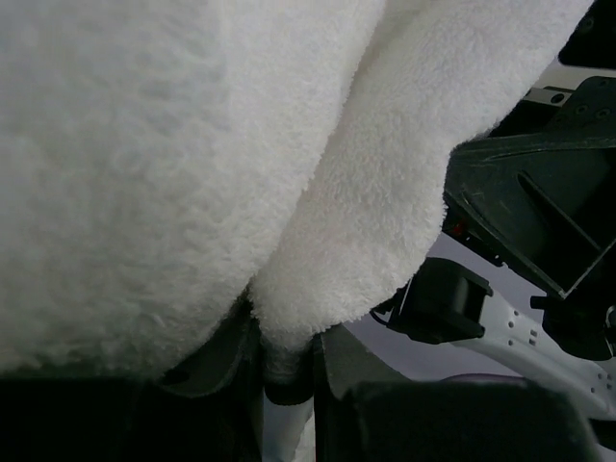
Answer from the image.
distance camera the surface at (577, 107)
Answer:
164mm
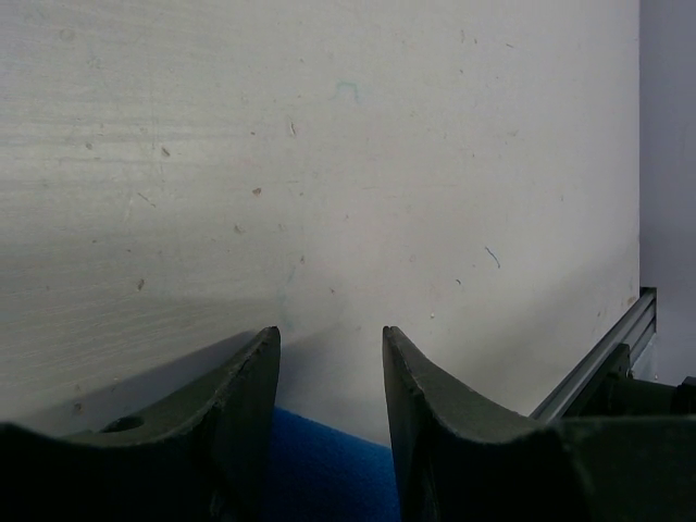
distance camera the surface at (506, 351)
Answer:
296mm
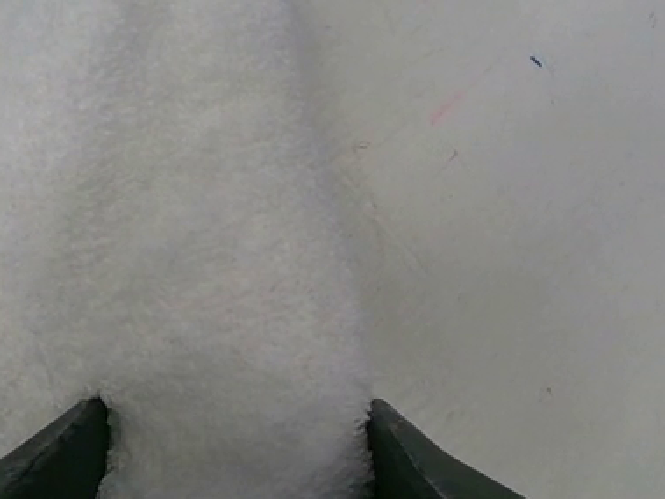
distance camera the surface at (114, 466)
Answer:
128mm
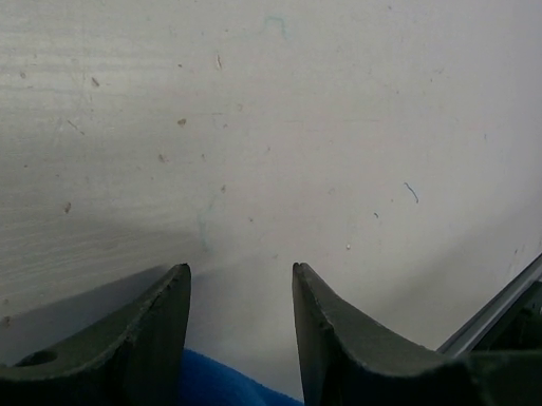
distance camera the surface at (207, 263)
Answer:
163mm
